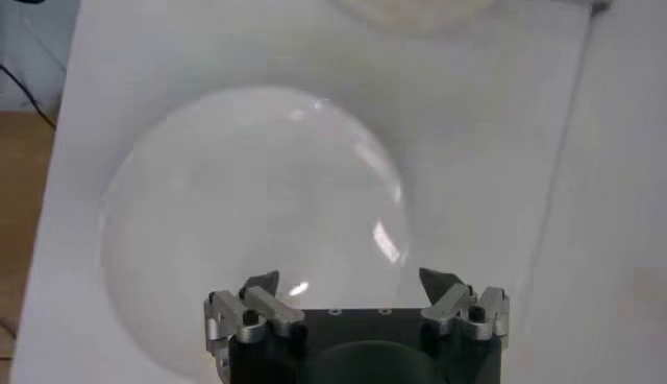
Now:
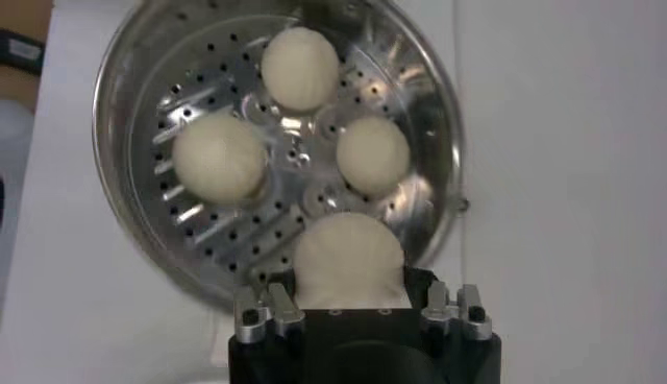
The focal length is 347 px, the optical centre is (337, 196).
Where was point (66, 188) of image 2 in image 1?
out of view
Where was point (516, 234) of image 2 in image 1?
[649, 60]
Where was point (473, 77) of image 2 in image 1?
out of view
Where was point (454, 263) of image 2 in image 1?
[572, 74]
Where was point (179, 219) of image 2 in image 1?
out of view
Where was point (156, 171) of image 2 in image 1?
out of view
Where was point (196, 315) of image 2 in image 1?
[298, 32]
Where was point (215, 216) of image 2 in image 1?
out of view
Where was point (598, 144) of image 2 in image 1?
out of view
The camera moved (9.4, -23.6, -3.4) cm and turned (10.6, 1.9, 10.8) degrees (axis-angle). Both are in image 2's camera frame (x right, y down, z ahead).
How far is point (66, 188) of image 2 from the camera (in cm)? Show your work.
Same point in image 1: out of view, so can't triangulate
Estimated depth ~ 40.1 cm
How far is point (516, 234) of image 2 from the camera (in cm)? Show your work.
Same point in image 1: (649, 60)
Lens distortion: small
Without the rotation = (649, 60) rotated by (-10.6, -1.9, -10.8) degrees = (588, 83)
Parallax in y = 83 - 234 = -151 px
Pixels from centre = 83 - 196 = -113 px
Depth = (focal length * move down - pixels from centre * move ahead) / parallax = (347 * (-23.6) - (-113) * (-3.4)) / (-151) = (-8189.2 - 384.2) / (-151) = -8573.4 / (-151) = 56.8 cm
